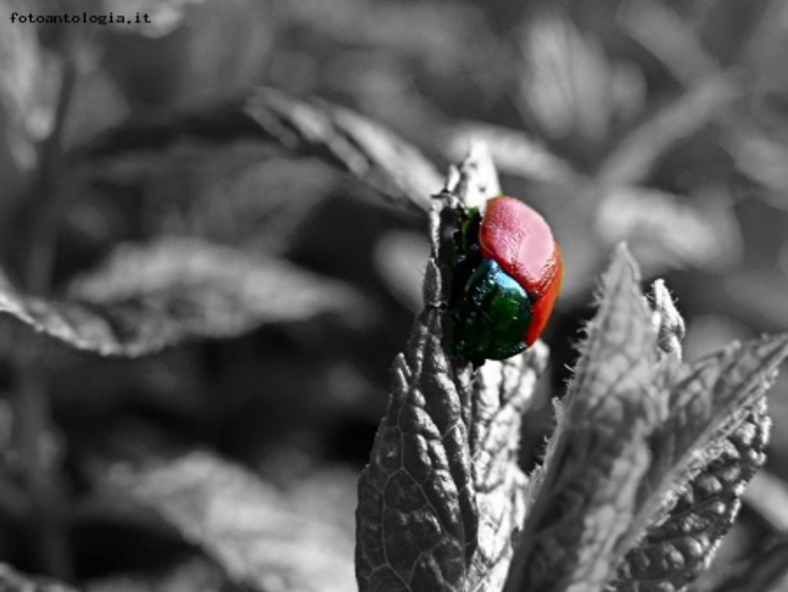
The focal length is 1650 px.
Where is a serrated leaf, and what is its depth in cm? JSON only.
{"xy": [296, 137], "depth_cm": 10.6}
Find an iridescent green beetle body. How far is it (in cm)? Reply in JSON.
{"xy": [501, 281], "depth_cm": 9.3}
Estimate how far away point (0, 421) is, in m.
0.13
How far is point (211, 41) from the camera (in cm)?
14.5
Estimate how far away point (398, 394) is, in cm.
8.1
